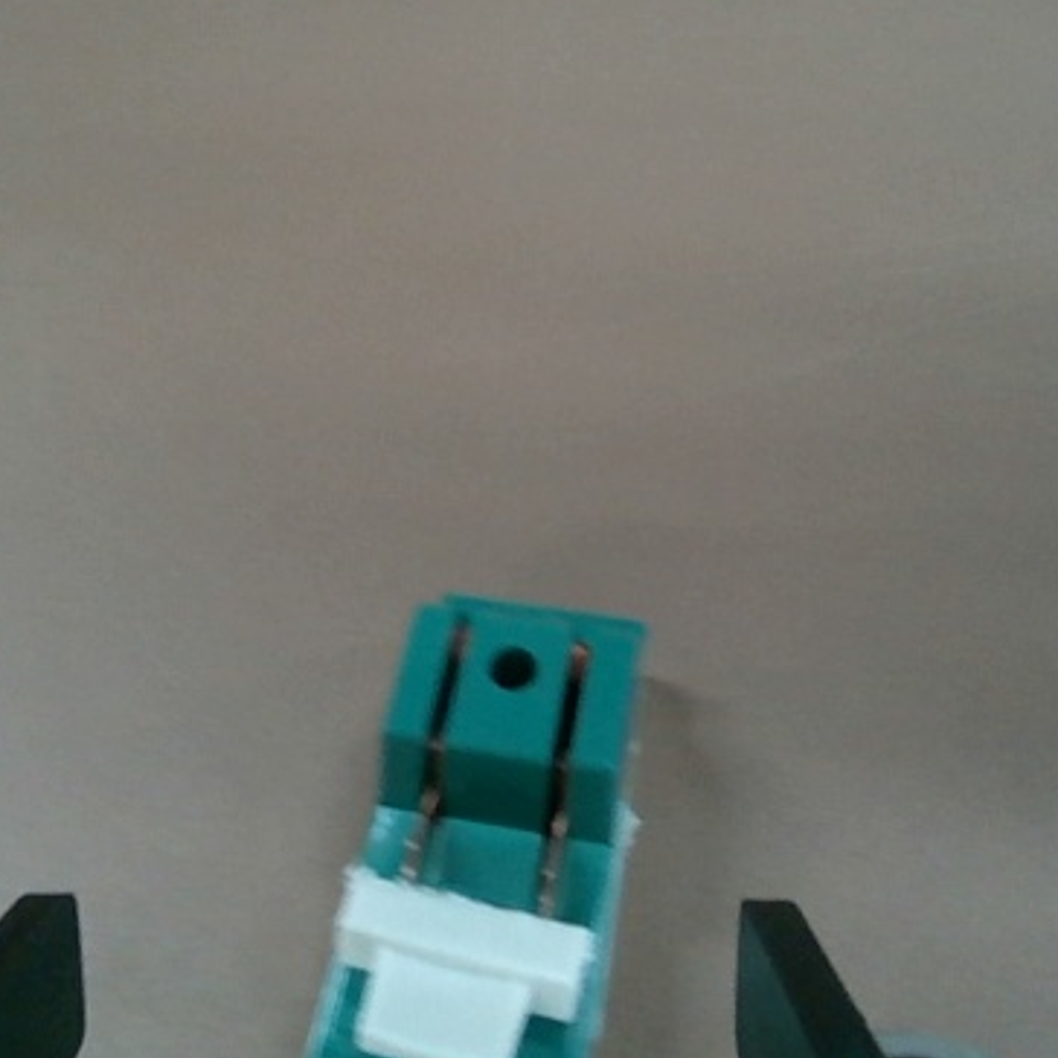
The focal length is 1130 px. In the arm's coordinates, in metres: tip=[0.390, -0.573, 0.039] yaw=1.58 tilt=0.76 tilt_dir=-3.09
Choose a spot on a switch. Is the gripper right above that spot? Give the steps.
Switch: pixel (486, 992)
Where the gripper would land: (411, 971)
Gap right in the image ≈ 0.011 m
Gap up in the image ≈ -0.003 m
Image right, in the arm's axes = (cos(yaw), sin(yaw)) = (cos(1.58), sin(1.58)) = (-0.009, 1.000)
Image up, in the arm's axes = (-sin(yaw), cos(yaw)) = (-1.000, -0.009)
Move = gap right × image right + gap up × image up = 0.011 × (-0.009, 1.000) + (-0.003) × (-1.000, -0.009) = (0.003, 0.011) m
New position = tip + move = (0.390, -0.573) + (0.003, 0.011) = (0.393, -0.562) m
Distance to move = √(0.003² + 0.011²) = 0.011 m
Lined up (within 0.02 m)? 0.011 < 0.02, so yes
